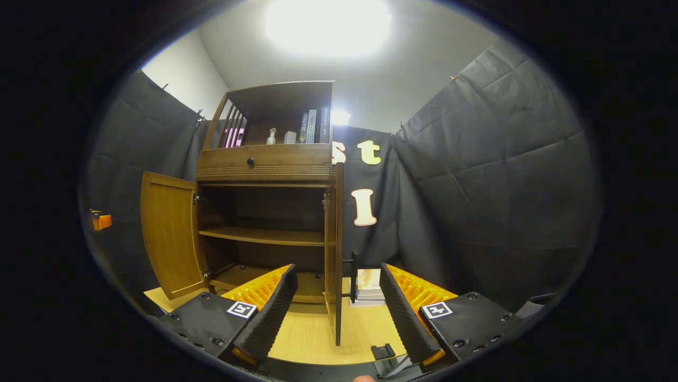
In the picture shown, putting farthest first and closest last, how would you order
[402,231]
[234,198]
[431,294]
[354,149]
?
[354,149], [402,231], [234,198], [431,294]

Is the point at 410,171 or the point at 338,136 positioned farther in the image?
the point at 338,136

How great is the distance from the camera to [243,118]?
36.01 inches

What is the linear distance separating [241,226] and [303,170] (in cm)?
59.0

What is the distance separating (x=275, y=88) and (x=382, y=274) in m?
0.948

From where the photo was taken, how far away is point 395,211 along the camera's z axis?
132.9 cm

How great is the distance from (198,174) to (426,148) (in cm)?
122.2

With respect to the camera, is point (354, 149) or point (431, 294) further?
point (354, 149)

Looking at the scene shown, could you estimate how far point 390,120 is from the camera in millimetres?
1625

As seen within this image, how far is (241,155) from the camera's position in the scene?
54.8 centimetres

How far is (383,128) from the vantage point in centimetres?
161.2

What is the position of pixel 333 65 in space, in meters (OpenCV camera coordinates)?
(-0.064, -1.424, 1.199)

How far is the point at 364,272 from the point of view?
0.841 m

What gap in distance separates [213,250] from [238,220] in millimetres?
275

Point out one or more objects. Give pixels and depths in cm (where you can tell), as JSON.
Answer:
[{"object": "dark knob", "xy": [250, 160], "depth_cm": 53.5}, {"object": "small bottle", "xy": [271, 136], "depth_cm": 82.3}, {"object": "tabletop", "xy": [307, 334]}]

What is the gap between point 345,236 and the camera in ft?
4.269

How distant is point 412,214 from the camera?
3.630 feet

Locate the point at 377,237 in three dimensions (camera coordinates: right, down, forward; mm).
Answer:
(308, 392, 1320)
